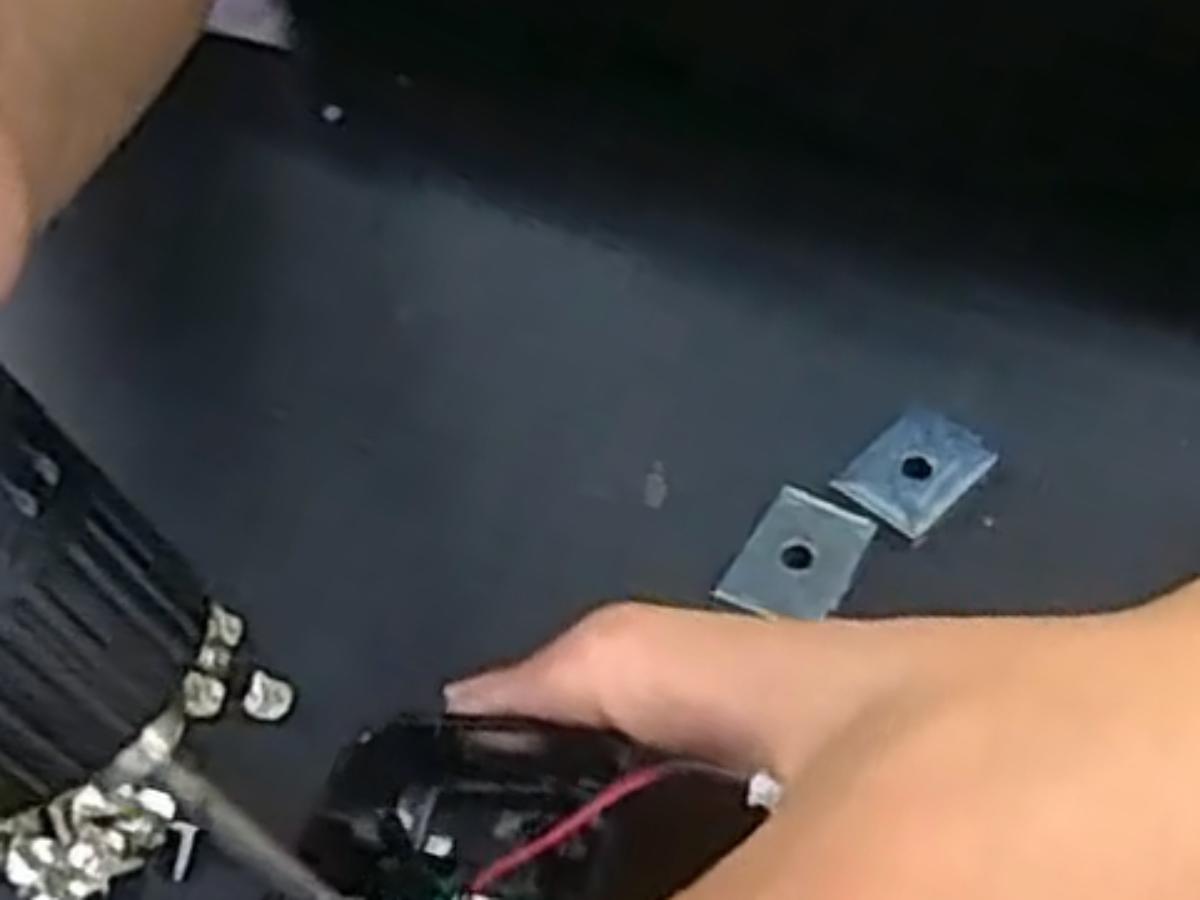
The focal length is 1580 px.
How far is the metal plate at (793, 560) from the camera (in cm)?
27.8
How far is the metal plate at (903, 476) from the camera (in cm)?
29.0
